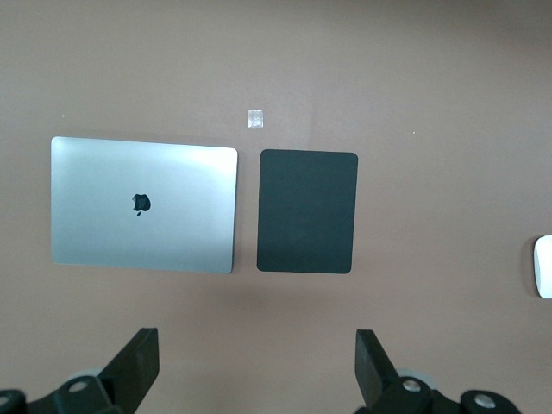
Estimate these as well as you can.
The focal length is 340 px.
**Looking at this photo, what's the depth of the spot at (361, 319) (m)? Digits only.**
0.591

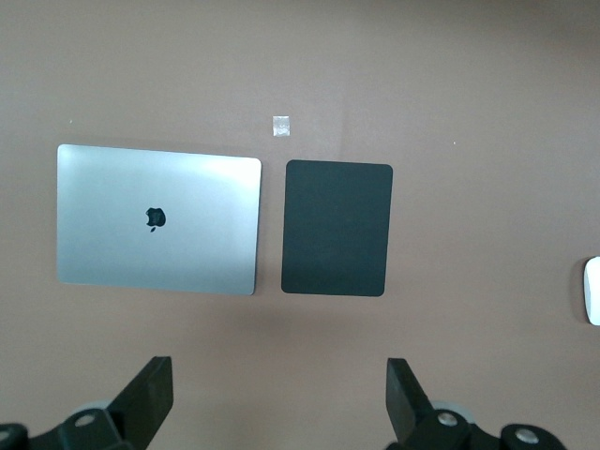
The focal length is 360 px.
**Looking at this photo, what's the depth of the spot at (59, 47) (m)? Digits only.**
0.526

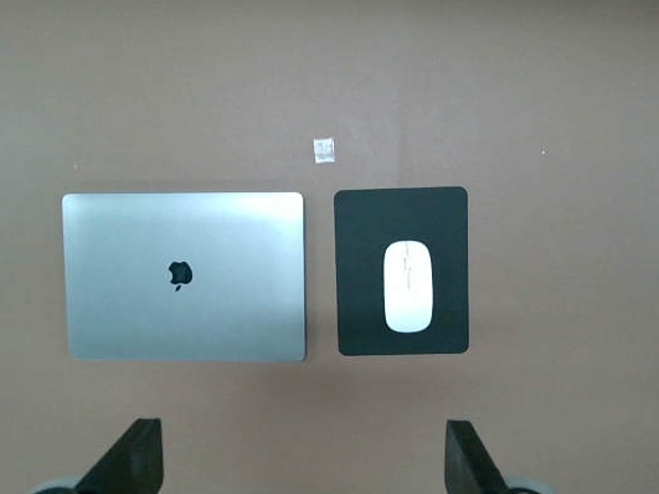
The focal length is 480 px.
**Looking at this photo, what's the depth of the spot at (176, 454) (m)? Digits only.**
0.629

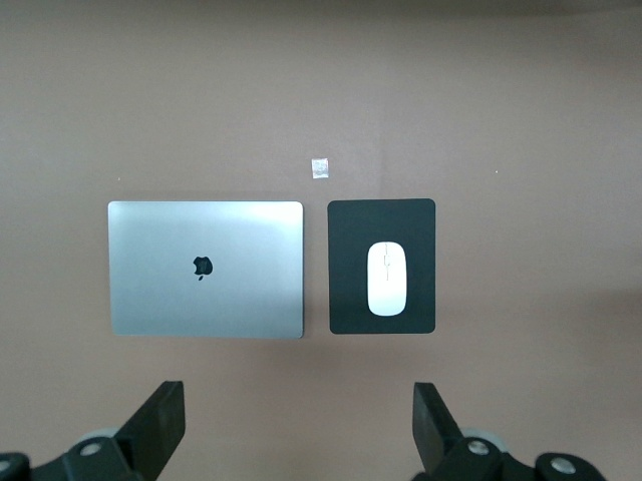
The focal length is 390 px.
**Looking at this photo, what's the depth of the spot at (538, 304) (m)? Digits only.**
0.592

